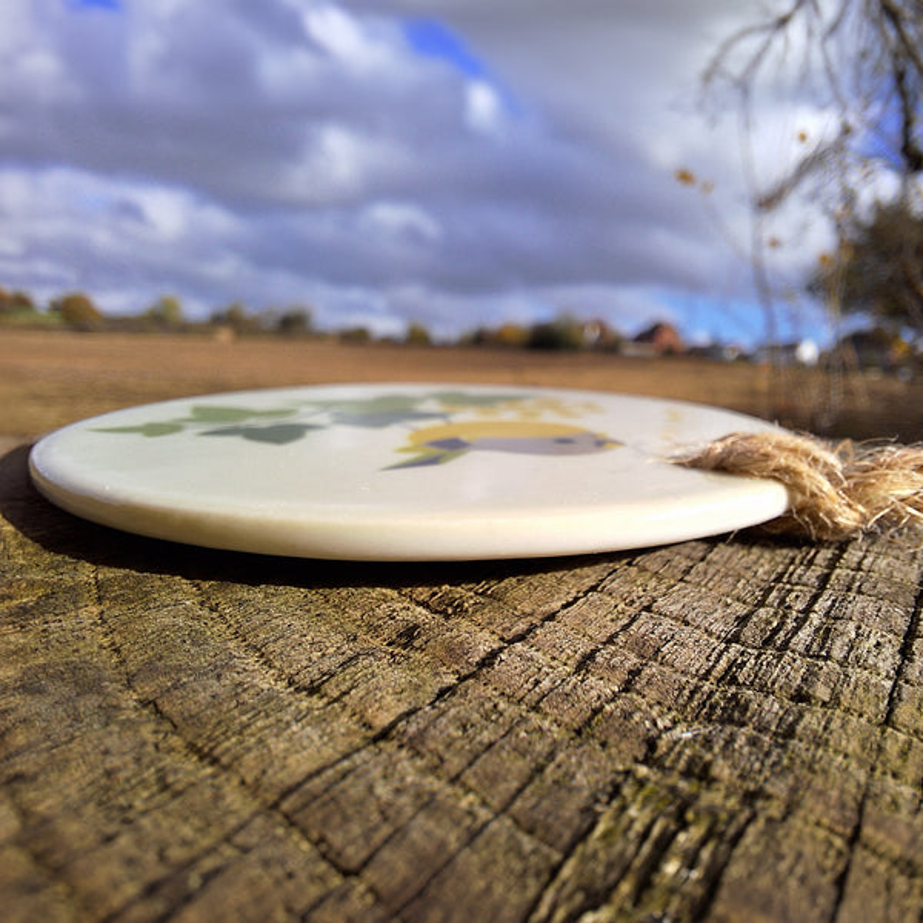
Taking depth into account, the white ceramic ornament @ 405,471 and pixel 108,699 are 3.6 centimetres apart.
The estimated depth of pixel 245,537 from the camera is 9.0 centimetres.
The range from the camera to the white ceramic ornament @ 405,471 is 10.3 centimetres.
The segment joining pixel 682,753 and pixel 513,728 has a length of 1.2 centimetres.
